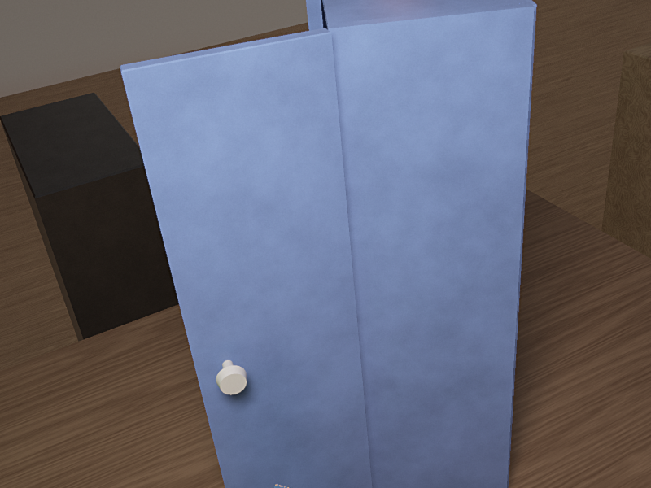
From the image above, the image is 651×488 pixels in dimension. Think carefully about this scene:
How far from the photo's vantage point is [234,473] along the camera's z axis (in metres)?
0.755

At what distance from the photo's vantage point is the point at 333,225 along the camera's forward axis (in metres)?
0.640

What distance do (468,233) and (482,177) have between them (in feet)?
0.185

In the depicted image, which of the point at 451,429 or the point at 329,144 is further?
the point at 451,429

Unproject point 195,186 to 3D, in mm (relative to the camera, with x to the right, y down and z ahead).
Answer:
(-102, -45, 584)

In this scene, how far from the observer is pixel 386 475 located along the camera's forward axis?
0.831 metres

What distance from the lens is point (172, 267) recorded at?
61.4cm

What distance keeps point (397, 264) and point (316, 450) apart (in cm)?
23.1

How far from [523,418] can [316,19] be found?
1.895ft

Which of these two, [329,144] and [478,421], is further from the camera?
[478,421]

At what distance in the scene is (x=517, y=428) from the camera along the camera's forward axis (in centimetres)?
95.7

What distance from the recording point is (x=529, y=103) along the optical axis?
607mm

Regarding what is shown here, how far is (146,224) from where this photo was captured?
5.492ft

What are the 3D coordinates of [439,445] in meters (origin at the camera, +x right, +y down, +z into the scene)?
(0.125, 0.220, 0.809)

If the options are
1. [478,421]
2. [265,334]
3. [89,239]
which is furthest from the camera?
[89,239]

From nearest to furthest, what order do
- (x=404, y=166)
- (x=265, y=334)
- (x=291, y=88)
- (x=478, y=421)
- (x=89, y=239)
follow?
(x=291, y=88) < (x=404, y=166) < (x=265, y=334) < (x=478, y=421) < (x=89, y=239)

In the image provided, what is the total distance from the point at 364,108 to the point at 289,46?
83mm

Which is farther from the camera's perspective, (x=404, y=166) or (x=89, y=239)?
(x=89, y=239)

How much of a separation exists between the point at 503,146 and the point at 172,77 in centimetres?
27.5

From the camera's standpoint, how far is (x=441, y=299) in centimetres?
70.3

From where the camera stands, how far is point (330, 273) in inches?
26.17

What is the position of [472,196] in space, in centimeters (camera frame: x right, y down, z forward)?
(12.8, -4.1, 64.4)

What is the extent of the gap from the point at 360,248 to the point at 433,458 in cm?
29.2
